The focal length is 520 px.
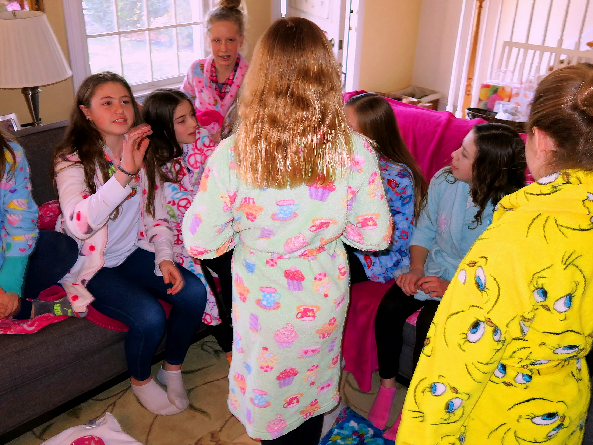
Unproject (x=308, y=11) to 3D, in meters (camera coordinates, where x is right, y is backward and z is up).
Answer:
(0.10, -4.19, 1.70)

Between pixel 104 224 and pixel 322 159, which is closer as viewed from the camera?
pixel 322 159

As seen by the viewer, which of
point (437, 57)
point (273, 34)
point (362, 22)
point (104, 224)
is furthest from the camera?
point (437, 57)

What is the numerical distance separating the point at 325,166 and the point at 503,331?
0.49m

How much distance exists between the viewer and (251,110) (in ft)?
3.60

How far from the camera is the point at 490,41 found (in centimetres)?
513

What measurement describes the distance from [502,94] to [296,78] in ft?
11.6

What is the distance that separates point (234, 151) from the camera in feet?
3.72

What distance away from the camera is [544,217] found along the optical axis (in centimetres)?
91

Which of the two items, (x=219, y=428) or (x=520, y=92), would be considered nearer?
(x=219, y=428)

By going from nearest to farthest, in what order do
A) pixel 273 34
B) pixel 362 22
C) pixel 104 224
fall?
pixel 273 34
pixel 104 224
pixel 362 22

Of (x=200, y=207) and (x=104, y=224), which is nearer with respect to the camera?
(x=200, y=207)

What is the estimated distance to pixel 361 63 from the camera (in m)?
5.17

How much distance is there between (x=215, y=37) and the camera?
264cm

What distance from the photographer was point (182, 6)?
3.89 m

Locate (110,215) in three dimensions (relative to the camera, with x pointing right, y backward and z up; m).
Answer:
(-0.65, -1.80, 0.02)

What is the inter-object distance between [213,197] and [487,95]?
367 cm

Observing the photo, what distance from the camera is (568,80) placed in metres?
0.94

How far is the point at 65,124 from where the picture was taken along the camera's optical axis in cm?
236

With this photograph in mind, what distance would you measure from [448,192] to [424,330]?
511 millimetres

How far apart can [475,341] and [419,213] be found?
1211 millimetres

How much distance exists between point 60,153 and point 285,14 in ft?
10.0

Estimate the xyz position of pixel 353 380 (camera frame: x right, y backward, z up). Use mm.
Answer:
(242, -2261, -676)
